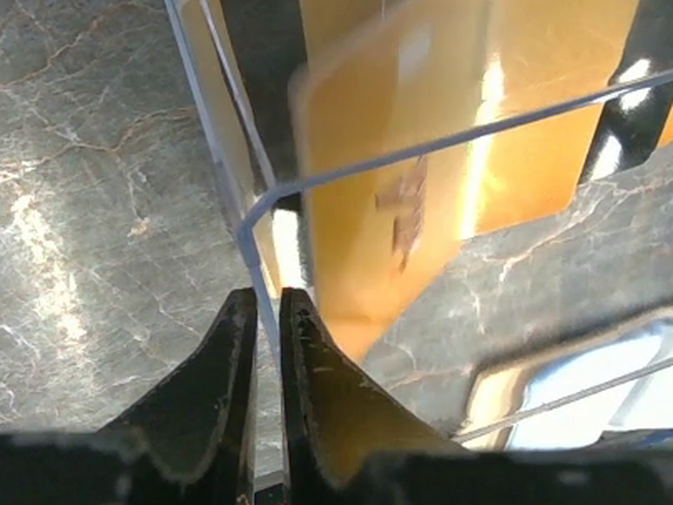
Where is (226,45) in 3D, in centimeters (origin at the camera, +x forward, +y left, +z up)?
(13.2, 2.1, 3.9)

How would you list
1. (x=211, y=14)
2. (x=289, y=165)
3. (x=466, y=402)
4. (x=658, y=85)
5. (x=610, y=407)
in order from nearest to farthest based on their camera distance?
(x=211, y=14) → (x=289, y=165) → (x=658, y=85) → (x=466, y=402) → (x=610, y=407)

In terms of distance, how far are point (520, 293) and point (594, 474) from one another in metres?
0.224

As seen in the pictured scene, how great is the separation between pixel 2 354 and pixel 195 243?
61 mm

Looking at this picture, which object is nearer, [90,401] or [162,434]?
[162,434]

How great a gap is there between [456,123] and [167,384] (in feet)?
0.334

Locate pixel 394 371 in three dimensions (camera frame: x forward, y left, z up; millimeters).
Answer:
(265, -20, -43)

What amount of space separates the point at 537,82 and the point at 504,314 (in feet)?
0.362

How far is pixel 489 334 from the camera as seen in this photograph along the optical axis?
0.268 m

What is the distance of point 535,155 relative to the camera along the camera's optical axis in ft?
0.628

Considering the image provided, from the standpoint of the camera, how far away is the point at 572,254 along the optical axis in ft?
0.800

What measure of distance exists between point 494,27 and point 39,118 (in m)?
0.094

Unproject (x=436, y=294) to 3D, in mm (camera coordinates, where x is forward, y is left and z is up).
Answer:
(233, -31, -13)

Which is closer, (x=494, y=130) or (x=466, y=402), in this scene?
(x=494, y=130)

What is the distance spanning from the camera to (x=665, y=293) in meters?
0.291

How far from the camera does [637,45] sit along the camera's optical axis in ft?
0.562

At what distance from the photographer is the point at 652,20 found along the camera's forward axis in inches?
6.55

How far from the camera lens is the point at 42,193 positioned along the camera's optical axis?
0.148 m

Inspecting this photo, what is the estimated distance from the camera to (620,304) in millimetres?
285

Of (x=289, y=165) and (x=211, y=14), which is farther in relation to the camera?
(x=289, y=165)

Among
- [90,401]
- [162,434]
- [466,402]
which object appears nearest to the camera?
[162,434]

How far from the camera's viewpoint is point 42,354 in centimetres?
19.0

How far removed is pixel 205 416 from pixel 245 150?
0.080m
